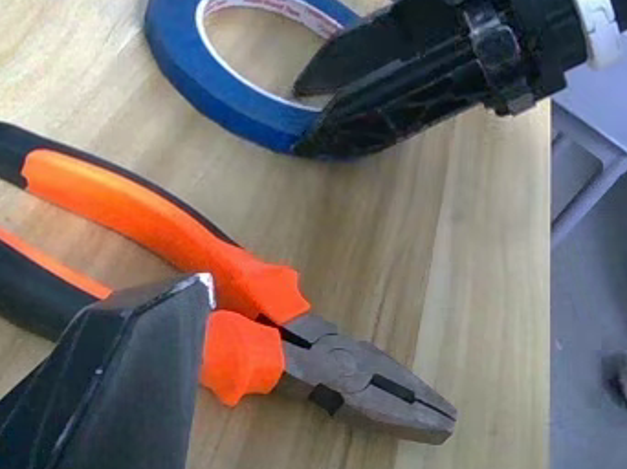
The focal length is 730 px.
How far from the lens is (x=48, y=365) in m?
0.075

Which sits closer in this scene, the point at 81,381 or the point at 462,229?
the point at 81,381

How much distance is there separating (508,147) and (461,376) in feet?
0.464

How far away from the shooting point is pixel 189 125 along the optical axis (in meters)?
0.257

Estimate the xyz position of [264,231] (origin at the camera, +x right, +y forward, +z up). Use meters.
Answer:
(-0.015, 0.239, 0.001)

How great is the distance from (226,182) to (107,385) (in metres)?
0.178

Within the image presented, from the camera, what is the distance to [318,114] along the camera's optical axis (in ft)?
0.906

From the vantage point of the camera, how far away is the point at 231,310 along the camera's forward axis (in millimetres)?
203

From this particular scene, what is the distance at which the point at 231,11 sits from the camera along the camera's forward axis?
310 mm

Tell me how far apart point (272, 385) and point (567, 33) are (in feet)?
0.477

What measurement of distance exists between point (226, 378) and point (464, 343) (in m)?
0.091

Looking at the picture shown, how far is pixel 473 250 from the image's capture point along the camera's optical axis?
27.3cm

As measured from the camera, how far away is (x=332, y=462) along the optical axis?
7.64 inches

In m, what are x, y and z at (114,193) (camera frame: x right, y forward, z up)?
(-0.055, 0.210, 0.012)

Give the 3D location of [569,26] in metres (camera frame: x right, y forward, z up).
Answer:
(0.083, 0.227, 0.068)

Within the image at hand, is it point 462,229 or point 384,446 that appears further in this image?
point 462,229

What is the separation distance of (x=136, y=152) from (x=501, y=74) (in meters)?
0.122

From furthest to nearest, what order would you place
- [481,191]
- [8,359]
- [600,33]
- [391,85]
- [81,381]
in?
[481,191]
[391,85]
[600,33]
[8,359]
[81,381]

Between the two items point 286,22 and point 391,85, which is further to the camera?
point 286,22

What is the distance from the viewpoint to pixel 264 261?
230 millimetres

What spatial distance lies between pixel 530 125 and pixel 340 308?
0.179 metres

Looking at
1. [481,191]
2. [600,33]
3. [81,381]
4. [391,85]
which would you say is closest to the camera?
[81,381]

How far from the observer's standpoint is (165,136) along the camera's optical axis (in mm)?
249
